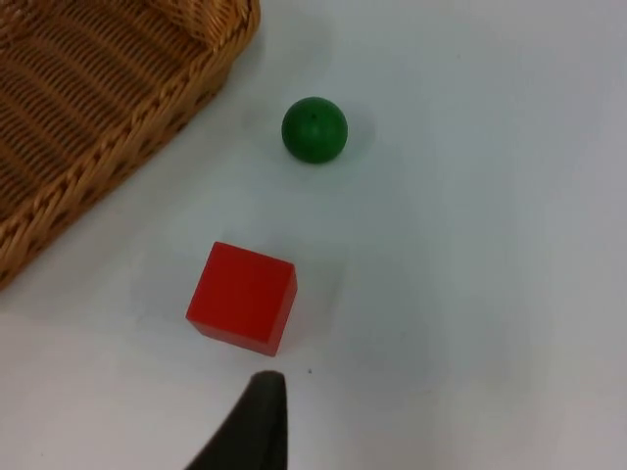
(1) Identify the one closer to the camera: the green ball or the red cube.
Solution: the red cube
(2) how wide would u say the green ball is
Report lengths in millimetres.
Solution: 45 millimetres
